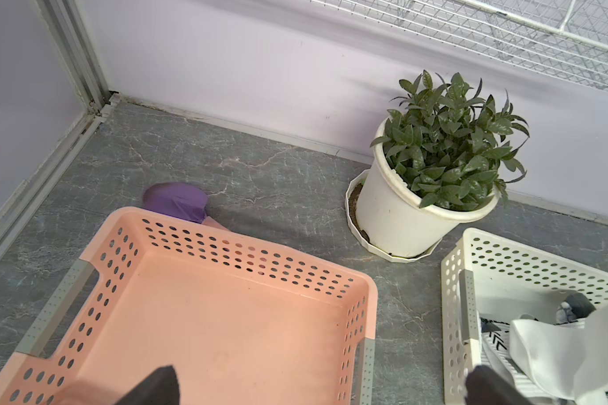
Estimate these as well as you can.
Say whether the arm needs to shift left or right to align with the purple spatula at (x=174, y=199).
left
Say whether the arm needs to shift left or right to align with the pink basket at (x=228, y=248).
left
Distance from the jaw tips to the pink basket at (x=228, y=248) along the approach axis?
about 0.233m
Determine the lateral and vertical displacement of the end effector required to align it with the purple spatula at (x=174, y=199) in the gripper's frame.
0.195m to the left and 0.080m down
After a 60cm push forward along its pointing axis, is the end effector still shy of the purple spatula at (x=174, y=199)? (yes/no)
no
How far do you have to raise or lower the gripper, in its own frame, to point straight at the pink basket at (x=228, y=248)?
0.102m down
